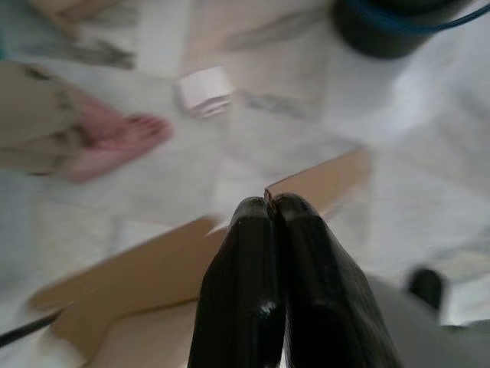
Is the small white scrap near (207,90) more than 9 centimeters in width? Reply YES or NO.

YES

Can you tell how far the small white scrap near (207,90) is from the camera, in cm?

69.5

